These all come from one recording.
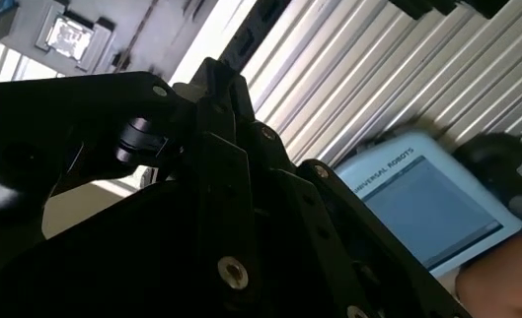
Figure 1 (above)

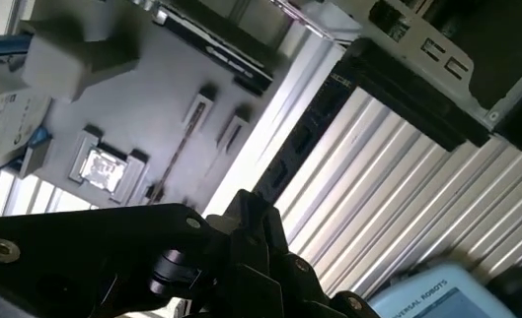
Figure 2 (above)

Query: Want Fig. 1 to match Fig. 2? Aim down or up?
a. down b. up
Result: b
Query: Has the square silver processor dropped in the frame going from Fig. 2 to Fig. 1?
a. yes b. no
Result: b
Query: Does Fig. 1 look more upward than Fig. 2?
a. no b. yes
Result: a
